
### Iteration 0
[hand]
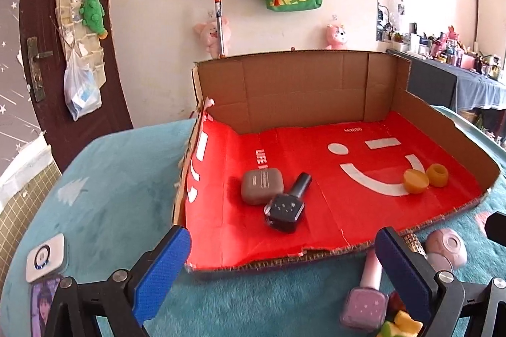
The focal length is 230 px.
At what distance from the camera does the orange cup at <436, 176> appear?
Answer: approx. 253mm

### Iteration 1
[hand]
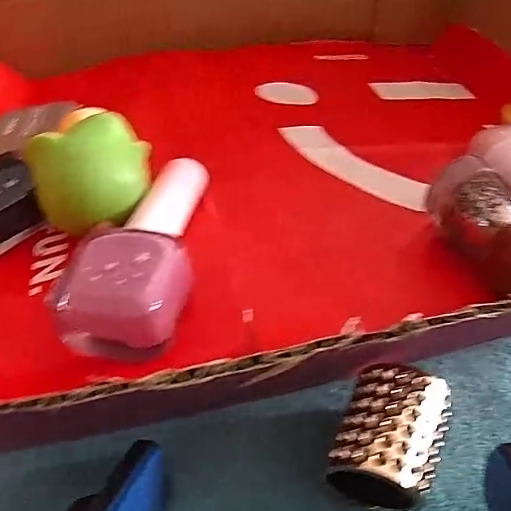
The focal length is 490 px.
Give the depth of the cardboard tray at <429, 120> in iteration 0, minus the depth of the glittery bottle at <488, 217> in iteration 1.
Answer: 144mm
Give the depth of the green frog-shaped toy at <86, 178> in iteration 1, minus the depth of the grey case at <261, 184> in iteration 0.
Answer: -110mm
